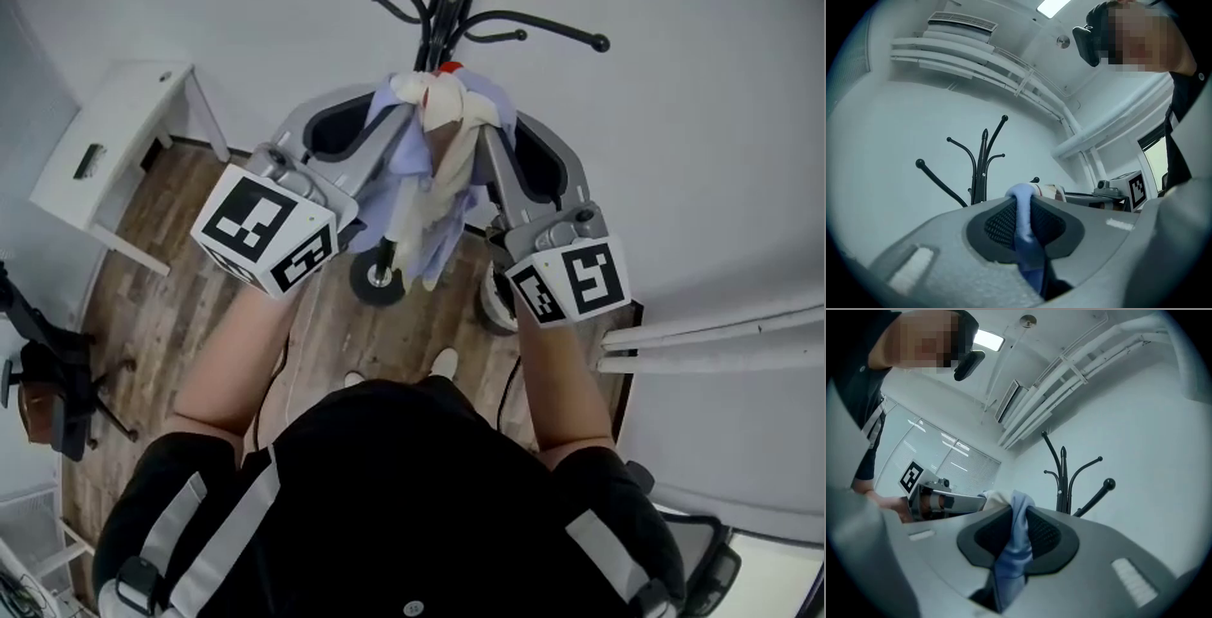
| front-most of the spot at pixel (952, 93), the spot at pixel (1010, 95) | The spot at pixel (952, 93) |
| the spot at pixel (1011, 77) camera depth | 107 cm |
| camera range to the spot at pixel (1002, 159) | 87 cm |
| closer one (the spot at pixel (951, 82), the spot at pixel (1043, 71)) | The spot at pixel (951, 82) |
| spatial distance the spot at pixel (1002, 159) to the spot at pixel (1042, 154) | 61 cm |
| distance camera to the spot at pixel (1042, 154) | 125 cm |
